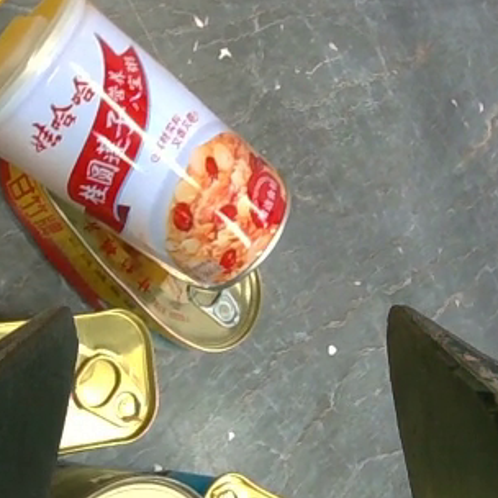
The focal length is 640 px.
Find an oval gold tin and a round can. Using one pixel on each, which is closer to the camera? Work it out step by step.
Oval gold tin: at (113, 407), depth ~ 26.1 cm
Round can: at (72, 104), depth ~ 21.1 cm
Compare the depths: 21.1 < 26.1
Closer to the camera: round can
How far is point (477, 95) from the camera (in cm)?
61.2
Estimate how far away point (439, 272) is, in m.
0.513
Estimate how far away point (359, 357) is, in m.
0.434
